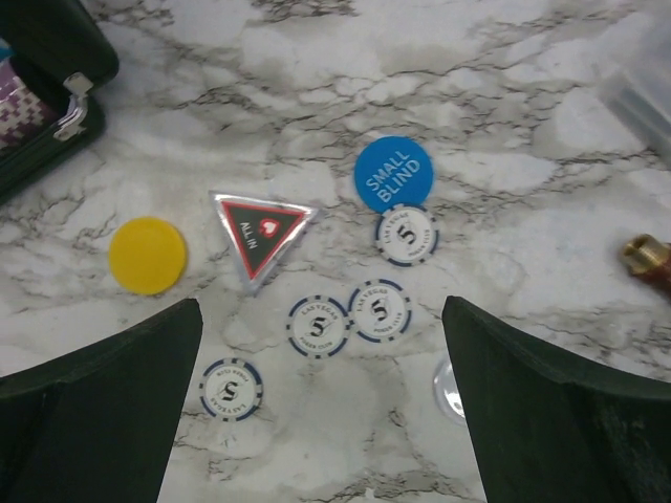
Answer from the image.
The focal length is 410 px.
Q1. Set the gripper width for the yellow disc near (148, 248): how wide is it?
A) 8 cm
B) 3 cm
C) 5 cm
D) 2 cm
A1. C)

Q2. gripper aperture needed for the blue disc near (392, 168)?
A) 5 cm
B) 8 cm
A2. A)

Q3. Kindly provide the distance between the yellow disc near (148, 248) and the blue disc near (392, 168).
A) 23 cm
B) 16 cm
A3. B)

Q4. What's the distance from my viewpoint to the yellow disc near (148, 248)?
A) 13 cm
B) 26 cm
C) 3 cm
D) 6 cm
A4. B)

